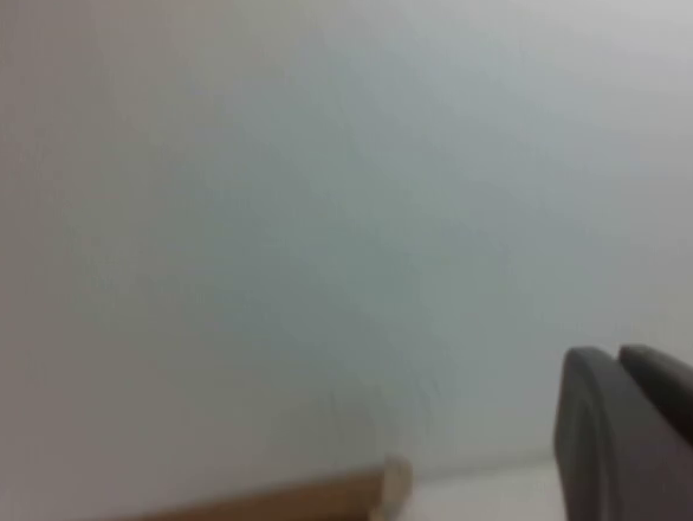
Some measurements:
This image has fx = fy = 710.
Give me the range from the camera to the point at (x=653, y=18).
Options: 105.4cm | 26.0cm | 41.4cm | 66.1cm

66.1cm

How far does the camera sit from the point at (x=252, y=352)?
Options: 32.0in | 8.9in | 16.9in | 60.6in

32.0in

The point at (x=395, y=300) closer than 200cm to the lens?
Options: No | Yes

Yes

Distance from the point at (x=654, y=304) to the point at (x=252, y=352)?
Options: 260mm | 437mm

437mm

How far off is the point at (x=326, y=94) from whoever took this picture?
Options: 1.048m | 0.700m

0.700m

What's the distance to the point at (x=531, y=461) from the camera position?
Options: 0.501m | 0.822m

0.822m

